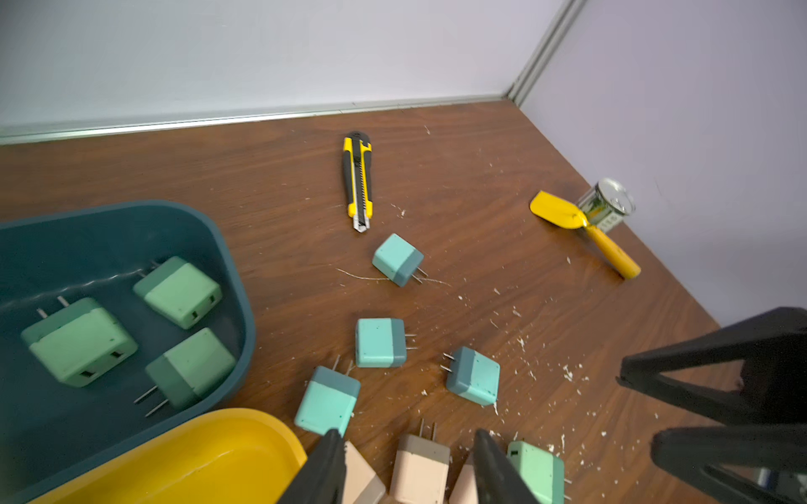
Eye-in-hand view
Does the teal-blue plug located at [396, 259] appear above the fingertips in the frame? yes
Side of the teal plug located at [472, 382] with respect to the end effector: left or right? right
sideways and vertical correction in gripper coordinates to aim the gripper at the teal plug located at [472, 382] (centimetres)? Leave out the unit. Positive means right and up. (6.6, -12.2)
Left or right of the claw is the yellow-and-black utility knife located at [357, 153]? left
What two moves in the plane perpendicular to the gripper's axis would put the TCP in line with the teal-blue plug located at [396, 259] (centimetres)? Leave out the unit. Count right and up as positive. (-0.8, -4.2)
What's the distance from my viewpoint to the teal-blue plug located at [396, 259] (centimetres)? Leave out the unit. 31.7
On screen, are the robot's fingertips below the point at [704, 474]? no
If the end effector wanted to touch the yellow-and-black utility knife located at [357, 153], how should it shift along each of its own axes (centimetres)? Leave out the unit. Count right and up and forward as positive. (-6.4, 5.1, 35.7)
